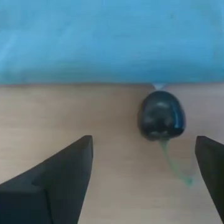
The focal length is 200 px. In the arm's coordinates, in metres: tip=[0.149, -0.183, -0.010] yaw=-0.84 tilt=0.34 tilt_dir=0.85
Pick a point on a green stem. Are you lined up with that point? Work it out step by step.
Green stem: at (165, 147)
Going straight down, the gripper lands at: (148, 143)
Gap right in the picture ≈ 0.010 m
Gap up in the picture ≈ -0.002 m
Picture right, in the arm's axes = (cos(yaw), sin(yaw)) = (cos(-0.84), sin(-0.84)) = (0.667, -0.745)
Picture up, in the arm's axes = (-sin(yaw), cos(yaw)) = (0.745, 0.667)
Move = gap right × picture right + gap up × picture up = 0.010 × (0.667, -0.745) + (-0.002) × (0.745, 0.667) = (0.005, -0.009) m
Target = tip + move = (0.149, -0.183) + (0.005, -0.009) = (0.154, -0.192) m
Length of the move = √(0.005² + (-0.009)²) = 0.010 m
Lined up (within 0.02 m)? 0.010 < 0.02, so yes
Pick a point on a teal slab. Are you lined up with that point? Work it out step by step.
Teal slab: at (99, 37)
Going straight down, the gripper lands at: (148, 143)
Gap right in the picture ≈ -0.026 m
Gap up in the picture ≈ 0.058 m
Picture right, in the arm's axes = (cos(yaw), sin(yaw)) = (cos(-0.84), sin(-0.84)) = (0.667, -0.745)
Picture up, in the arm's axes = (-sin(yaw), cos(yaw)) = (0.745, 0.667)
Move = gap right × picture right + gap up × picture up = -0.026 × (0.667, -0.745) + 0.058 × (0.745, 0.667) = (0.026, 0.058) m
Target = tip + move = (0.149, -0.183) + (0.026, 0.058) = (0.175, -0.125) m
Length of the move = √(0.026² + 0.058²) = 0.064 m
Lined up (within 0.02 m)? 0.064 ≥ 0.02, so no
